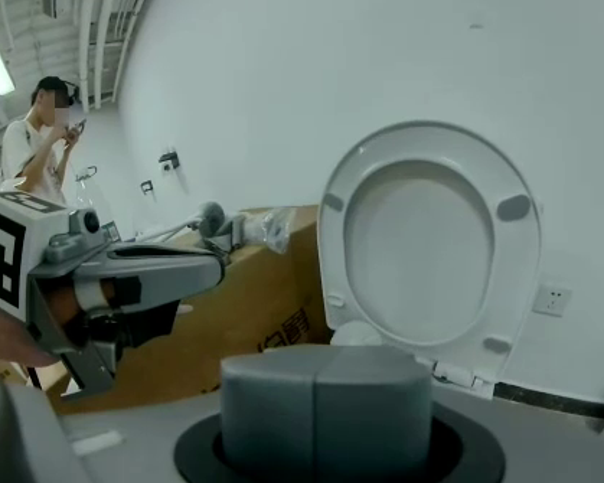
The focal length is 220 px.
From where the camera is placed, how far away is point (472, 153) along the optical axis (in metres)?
0.207

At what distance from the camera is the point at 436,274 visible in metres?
0.284

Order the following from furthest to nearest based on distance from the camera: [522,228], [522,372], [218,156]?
[218,156], [522,372], [522,228]

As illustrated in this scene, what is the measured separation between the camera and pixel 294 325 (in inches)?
20.87

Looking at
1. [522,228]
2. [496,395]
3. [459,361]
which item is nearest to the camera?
[522,228]

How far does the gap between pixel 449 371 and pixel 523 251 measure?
0.796 feet

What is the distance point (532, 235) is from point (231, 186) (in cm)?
109.8

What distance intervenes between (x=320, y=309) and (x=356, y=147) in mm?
433

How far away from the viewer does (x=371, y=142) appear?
300 mm

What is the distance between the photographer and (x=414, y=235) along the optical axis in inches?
11.74

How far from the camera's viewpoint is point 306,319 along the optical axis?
0.556 metres

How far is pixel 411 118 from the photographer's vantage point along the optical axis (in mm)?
427

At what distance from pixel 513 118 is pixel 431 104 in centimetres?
17.2

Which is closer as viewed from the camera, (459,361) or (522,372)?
(459,361)

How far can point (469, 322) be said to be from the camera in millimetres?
248

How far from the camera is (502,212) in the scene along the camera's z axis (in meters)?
0.192

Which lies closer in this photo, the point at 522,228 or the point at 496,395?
the point at 522,228

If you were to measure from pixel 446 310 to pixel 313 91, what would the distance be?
64.3 cm

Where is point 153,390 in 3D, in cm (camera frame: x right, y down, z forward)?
(-26.7, 24.0, 29.5)

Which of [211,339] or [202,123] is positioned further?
[202,123]

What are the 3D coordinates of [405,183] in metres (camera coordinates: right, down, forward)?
(0.146, -0.087, 0.288)

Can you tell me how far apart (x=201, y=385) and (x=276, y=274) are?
27.6 cm

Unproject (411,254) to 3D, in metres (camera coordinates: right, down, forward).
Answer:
(0.169, 0.017, 0.308)
